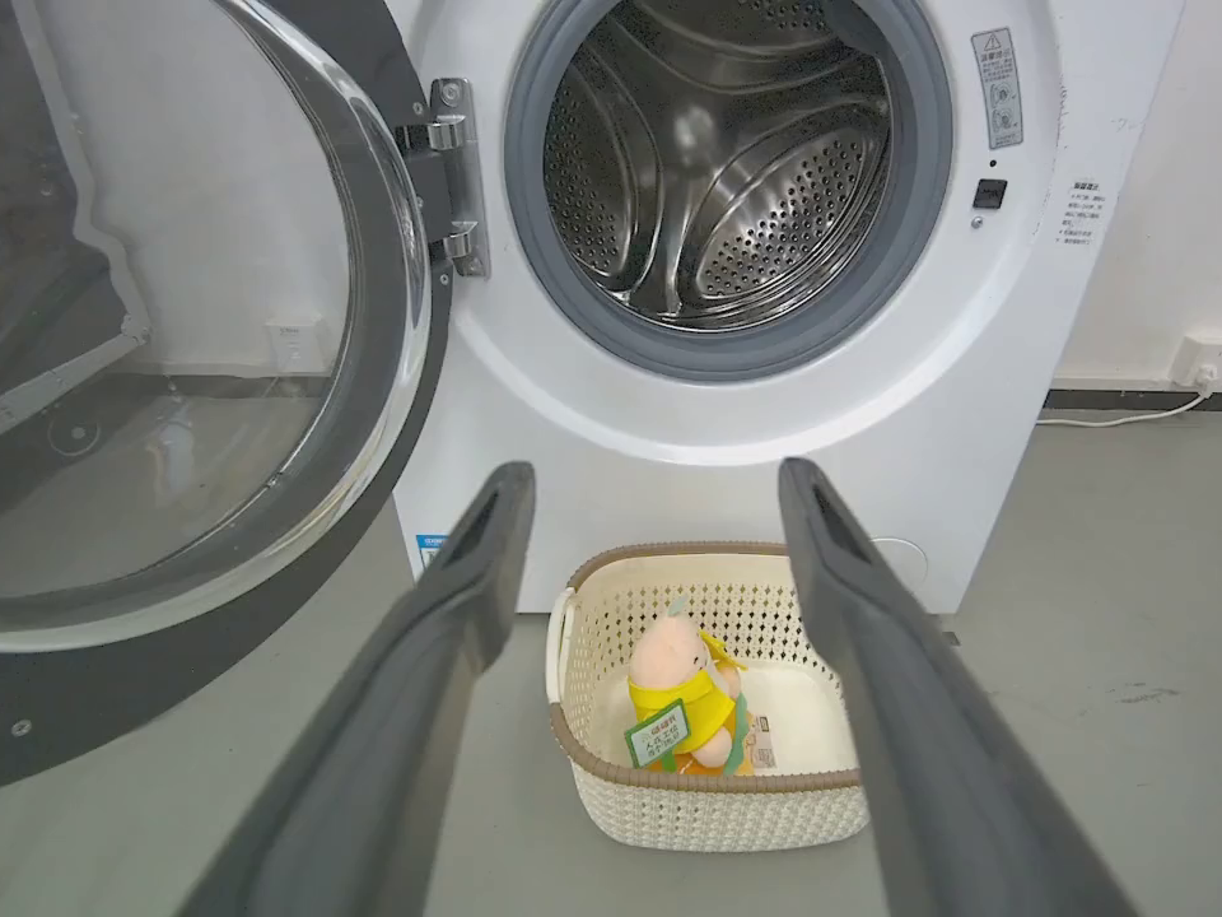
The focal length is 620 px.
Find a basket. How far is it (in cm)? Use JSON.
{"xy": [787, 806], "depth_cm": 44.6}
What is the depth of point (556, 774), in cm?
56.8
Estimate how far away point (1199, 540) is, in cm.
87.6
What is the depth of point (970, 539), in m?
0.65
